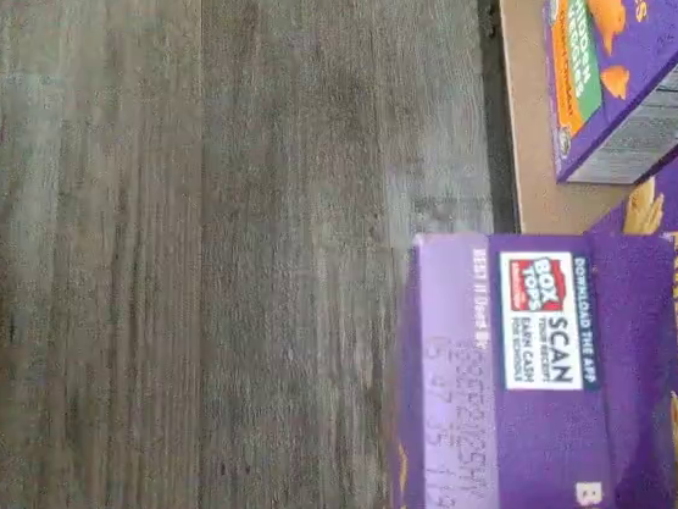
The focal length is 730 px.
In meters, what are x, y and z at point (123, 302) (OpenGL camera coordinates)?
(-0.153, -0.034, -0.527)

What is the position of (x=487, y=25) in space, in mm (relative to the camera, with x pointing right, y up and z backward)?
(124, 190, -621)

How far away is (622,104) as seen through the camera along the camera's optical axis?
1.341 ft

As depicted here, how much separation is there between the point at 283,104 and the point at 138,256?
0.541ft

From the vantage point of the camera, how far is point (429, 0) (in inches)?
24.76

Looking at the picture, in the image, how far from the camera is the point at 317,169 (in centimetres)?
57.2

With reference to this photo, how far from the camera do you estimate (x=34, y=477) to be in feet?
1.597

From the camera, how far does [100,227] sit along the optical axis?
0.541m

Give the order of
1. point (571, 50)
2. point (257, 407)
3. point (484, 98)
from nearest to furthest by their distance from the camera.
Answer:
point (571, 50) < point (257, 407) < point (484, 98)

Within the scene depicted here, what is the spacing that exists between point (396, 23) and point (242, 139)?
0.166m

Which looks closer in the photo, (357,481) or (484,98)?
(357,481)

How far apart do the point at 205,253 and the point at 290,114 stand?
13.2cm

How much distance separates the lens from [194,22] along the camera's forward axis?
23.61 inches

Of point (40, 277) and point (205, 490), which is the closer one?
point (205, 490)

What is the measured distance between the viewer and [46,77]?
1.878 ft

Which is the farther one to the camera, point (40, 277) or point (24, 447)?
point (40, 277)

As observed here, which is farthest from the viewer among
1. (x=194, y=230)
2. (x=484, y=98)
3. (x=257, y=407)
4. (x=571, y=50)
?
(x=484, y=98)

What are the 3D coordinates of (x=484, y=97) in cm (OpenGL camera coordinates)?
(12.0, 12.9, -60.7)

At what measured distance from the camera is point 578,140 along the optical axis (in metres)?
0.470

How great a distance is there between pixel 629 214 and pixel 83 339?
0.365 meters

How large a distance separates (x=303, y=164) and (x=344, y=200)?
1.71 inches

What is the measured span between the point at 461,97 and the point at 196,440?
33.8 centimetres

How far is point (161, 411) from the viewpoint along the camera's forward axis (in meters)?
0.507
